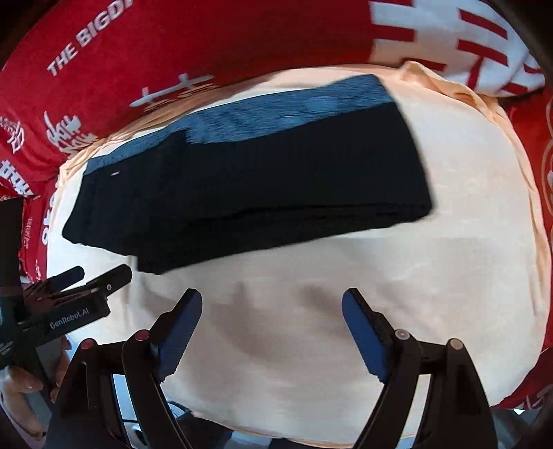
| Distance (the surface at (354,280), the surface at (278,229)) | 79mm |
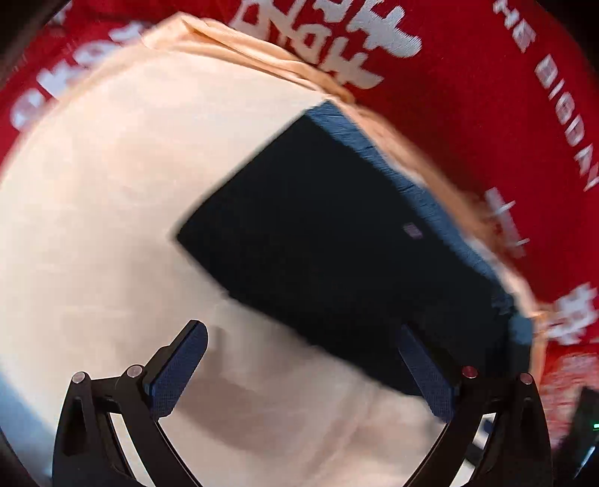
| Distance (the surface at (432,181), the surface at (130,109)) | 375mm |
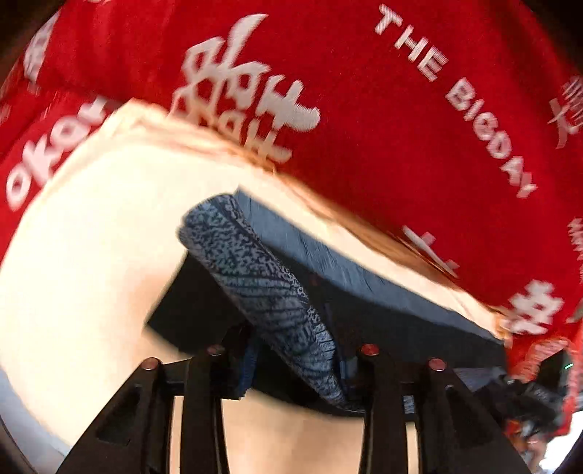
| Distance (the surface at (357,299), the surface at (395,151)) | 182mm |
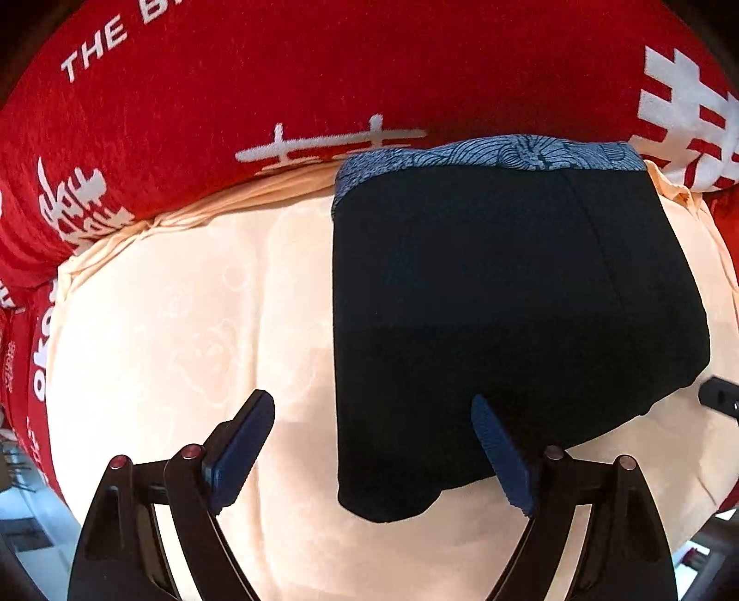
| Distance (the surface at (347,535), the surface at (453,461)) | 122mm |
